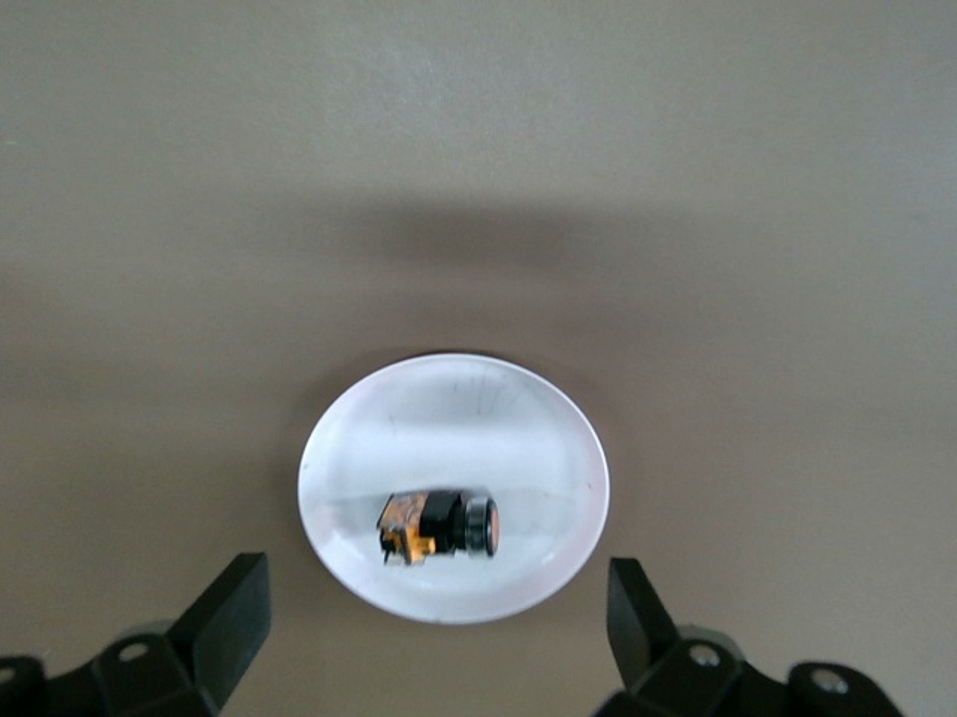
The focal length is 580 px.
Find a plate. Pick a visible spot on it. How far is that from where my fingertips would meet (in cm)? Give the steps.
Where the fingertips would meet: at (444, 571), depth ≈ 16.4 cm
Plate: at (470, 421), depth ≈ 34.6 cm
Forward = object depth − fingertip depth = 34.6 − 16.4 = 18.2 cm
Right of the fingertips ≈ 0.4 cm
Down from the fingertips ≈ -2.3 cm
Distance = √(forward² + right² + down²) = √(18.2² + 0.4² + (-2.3)²) = 18.3 cm
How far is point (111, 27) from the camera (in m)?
0.277
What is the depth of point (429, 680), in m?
0.413
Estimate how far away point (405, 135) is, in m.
0.295
